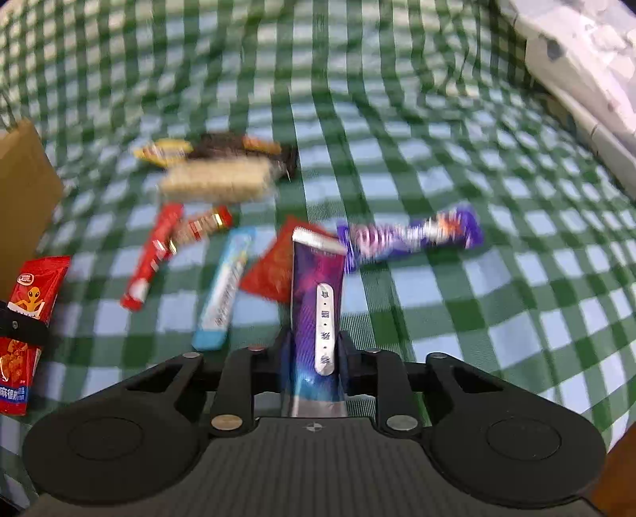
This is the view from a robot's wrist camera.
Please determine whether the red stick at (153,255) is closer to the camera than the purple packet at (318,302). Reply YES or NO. NO
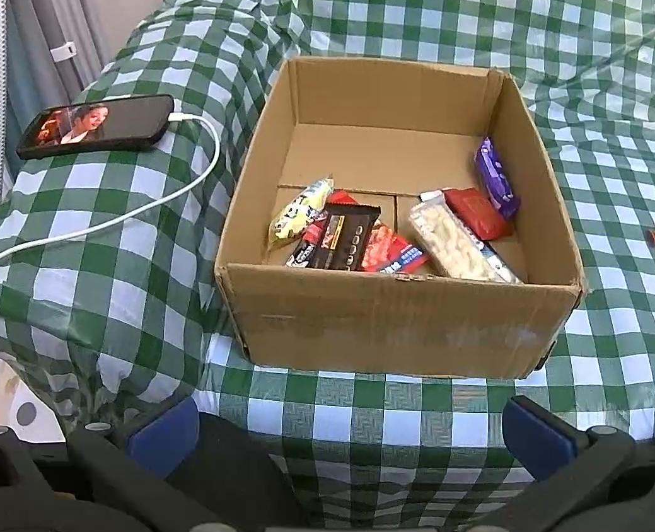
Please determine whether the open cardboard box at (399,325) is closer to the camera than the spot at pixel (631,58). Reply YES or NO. YES
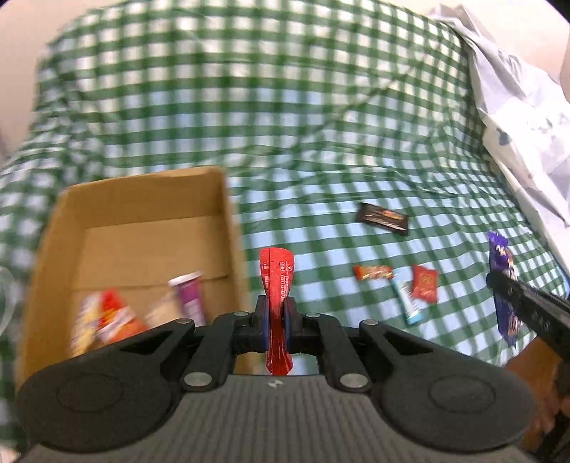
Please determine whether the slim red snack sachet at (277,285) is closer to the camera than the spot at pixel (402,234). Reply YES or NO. YES
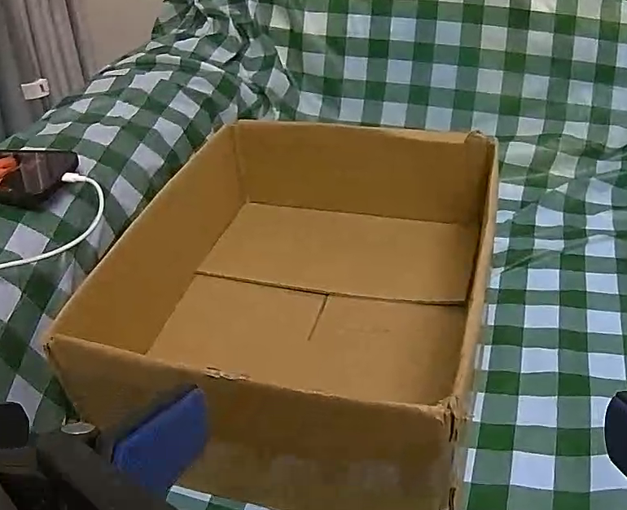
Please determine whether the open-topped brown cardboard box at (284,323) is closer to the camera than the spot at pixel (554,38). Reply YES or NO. YES
